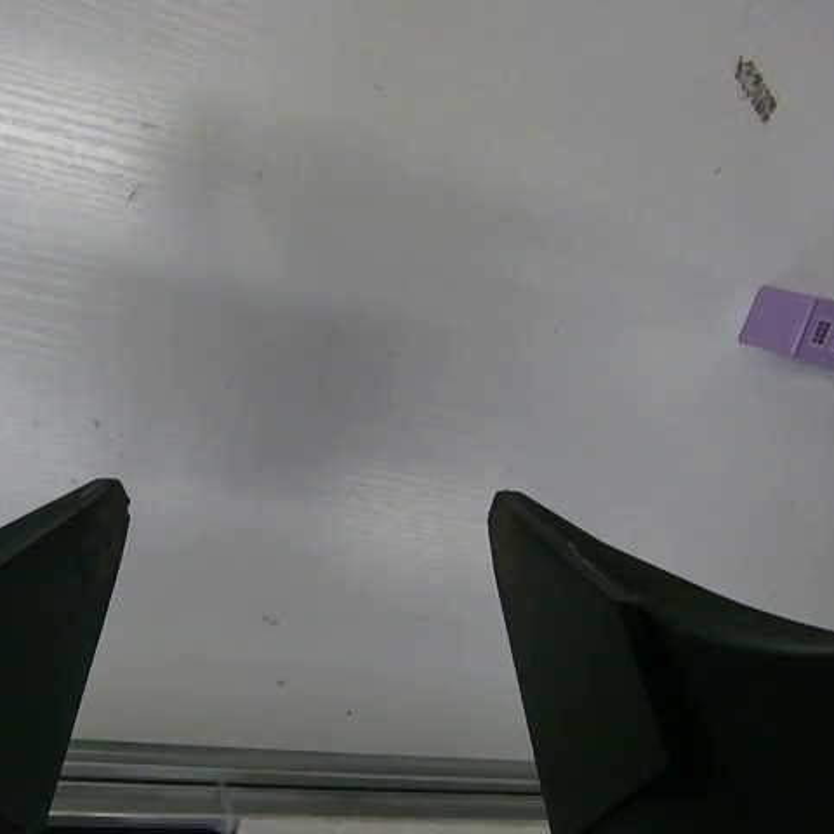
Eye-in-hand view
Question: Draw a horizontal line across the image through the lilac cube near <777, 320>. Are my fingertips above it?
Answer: No

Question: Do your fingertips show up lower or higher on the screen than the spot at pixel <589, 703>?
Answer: Higher

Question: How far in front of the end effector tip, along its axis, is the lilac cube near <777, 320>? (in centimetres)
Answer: 17.0 centimeters

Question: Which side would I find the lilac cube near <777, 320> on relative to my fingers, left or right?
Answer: Right

